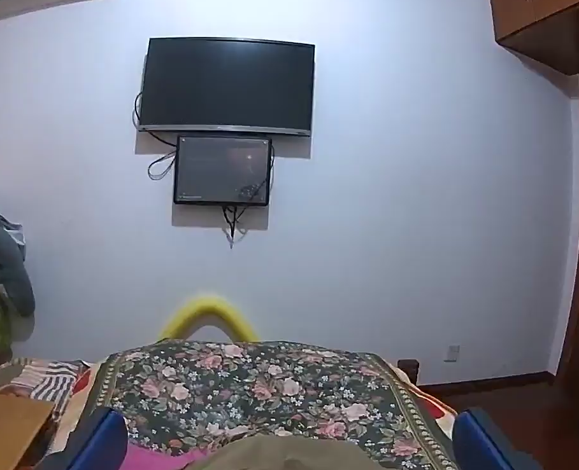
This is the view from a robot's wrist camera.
Operator: How far does the camera sit from the point at (220, 124)?
Robot: 5.2 feet.
Operator: How far does the camera sit from the point at (279, 425)?
Robot: 2.2 feet.
Operator: How far does the camera sit from the point at (107, 226)?
Robot: 5.3 feet.
Operator: How far does the camera sit from the point at (390, 308)?
Robot: 6.1 feet.
Operator: How far does the camera sit from the point at (198, 271)?
Robot: 5.6 feet.
